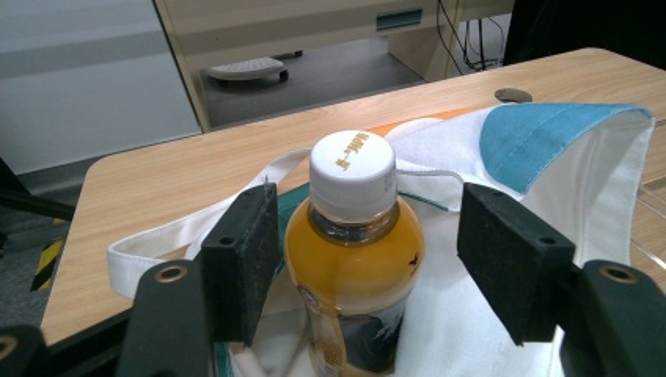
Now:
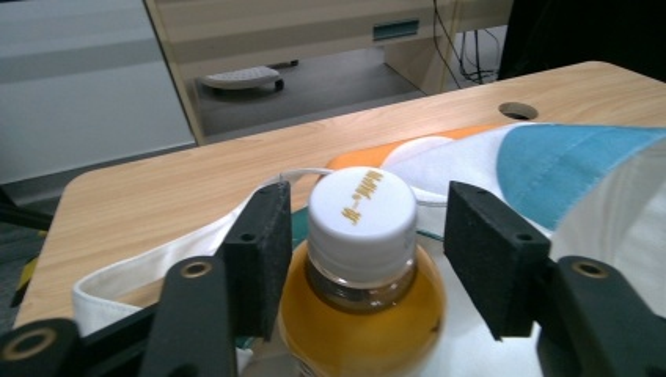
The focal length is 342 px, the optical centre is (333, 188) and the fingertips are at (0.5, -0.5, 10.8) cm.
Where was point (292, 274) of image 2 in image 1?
[295, 223]
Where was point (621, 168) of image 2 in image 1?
[590, 142]
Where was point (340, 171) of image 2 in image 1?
[336, 133]
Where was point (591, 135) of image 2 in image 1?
[561, 112]
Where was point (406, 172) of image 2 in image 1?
[400, 148]
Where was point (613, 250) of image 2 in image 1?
[584, 216]
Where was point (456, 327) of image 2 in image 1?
[441, 282]
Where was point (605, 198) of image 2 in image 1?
[577, 170]
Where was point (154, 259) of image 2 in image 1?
[174, 231]
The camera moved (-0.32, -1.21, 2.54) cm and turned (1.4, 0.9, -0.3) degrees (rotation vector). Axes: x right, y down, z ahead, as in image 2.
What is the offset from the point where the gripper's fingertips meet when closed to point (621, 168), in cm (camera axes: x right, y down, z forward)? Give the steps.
Match in image 1: (590, 142)
Lens distortion: small
Corrected for the turn = (590, 142) rotated by (-1.4, -0.9, 0.3) degrees = (581, 152)
Disparity in x = 581 − 621 = -40 px
Pixels from centre = 581 − 333 = 248 px
Depth = (focal length × move right − pixels from centre × move ahead) ÷ disparity = (342 × (-0.32) − 248 × 2.54) ÷ (-40) = (-109.44 − 629.92) ÷ (-40) = -739.36 ÷ (-40) = 18.5 cm
Right of the camera = (x − centre x) × depth ÷ focal length = (621 − 333) × 18.5 ÷ 342 = 15.6 cm
Down from the camera = (y − centre y) × depth ÷ focal length = (168 − 188) × 18.5 ÷ 342 = -1.1 cm
Offset = (right, down, depth) − fingertips = (15.6, -1.1, 18.5) − (0.5, -0.5, 10.8) = (15.1, -0.6, 7.7) cm
Between the fingers? no
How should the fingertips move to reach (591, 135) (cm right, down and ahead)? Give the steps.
Match in image 1: (561, 112)
Lens distortion: small
Corrected for the turn = (561, 112) rotated by (-1.4, -0.9, 0.3) degrees = (553, 123)
Disparity in x = 553 − 591 = -38 px
Pixels from centre = 553 − 333 = 220 px
Depth = (focal length × move right − pixels from centre × move ahead) ÷ disparity = (342 × (-0.32) − 220 × 2.54) ÷ (-38) = (-109.44 − 558.8) ÷ (-38) = -668.24 ÷ (-38) = 17.6 cm
Right of the camera = (x − centre x) × depth ÷ focal length = (591 − 333) × 17.6 ÷ 342 = 13.3 cm
Down from the camera = (y − centre y) × depth ÷ focal length = (135 − 188) × 17.6 ÷ 342 = -2.7 cm
Offset = (right, down, depth) − fingertips = (13.3, -2.7, 17.6) − (0.5, -0.5, 10.8) = (12.8, -2.2, 6.8) cm
Between the fingers? no
